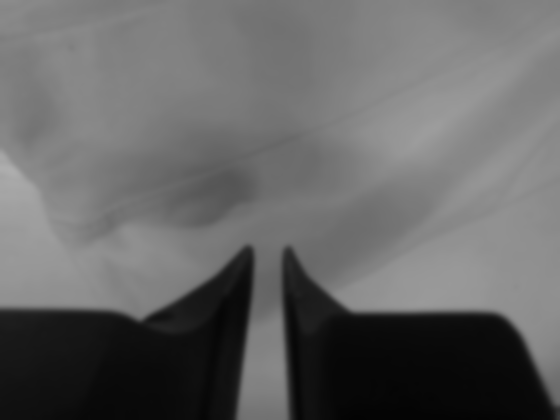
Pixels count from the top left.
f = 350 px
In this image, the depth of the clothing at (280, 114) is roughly 15.9 centimetres.
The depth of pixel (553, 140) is 21.1 centimetres.
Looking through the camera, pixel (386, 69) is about 16.1 centimetres away.
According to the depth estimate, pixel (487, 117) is 18.9 centimetres from the camera.
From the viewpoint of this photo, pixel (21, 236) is 15.3 centimetres away.
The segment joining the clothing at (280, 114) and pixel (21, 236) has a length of 12.9 centimetres.
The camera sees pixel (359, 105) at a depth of 16.8 centimetres.
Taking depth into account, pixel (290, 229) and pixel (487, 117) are 12.6 centimetres apart.
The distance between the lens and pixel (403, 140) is 18.5 centimetres.
